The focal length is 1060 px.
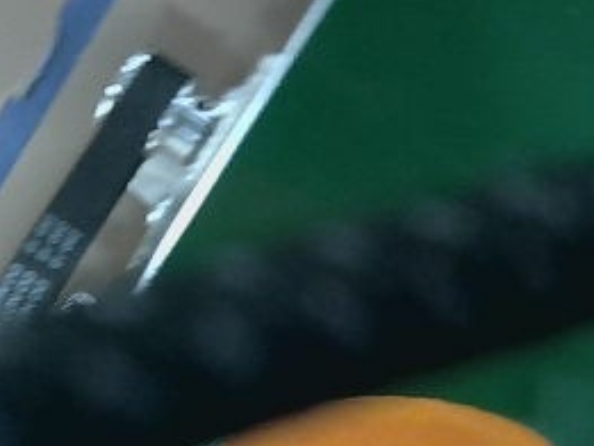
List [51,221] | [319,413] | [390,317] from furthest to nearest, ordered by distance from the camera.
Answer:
1. [51,221]
2. [390,317]
3. [319,413]

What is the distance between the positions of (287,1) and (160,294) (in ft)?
0.34

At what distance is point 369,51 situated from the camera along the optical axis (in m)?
0.19

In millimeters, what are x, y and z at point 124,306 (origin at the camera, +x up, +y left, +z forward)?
(-14, 29, 176)

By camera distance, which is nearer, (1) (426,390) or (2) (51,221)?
(1) (426,390)

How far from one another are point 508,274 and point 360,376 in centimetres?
3.7

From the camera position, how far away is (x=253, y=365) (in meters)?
0.16

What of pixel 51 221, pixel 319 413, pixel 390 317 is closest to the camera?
pixel 319 413

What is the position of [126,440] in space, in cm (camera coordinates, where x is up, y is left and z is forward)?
(-3.2, 2.5, 15.6)

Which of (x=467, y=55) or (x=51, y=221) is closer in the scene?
(x=467, y=55)

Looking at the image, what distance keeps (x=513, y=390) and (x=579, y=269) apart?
27 mm

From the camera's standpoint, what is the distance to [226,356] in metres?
0.16

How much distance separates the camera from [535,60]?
0.19 m

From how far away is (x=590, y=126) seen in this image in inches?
7.52

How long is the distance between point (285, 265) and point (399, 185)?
0.087 feet

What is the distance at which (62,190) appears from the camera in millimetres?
219

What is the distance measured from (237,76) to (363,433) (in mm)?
138

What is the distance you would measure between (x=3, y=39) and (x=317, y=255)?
0.385ft

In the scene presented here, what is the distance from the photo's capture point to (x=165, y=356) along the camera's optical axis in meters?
0.16

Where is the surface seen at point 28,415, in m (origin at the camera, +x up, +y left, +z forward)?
(-0.028, 0.039, 0.153)

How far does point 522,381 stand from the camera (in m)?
0.20

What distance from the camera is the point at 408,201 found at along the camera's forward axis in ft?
0.63

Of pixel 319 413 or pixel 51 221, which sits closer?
pixel 319 413
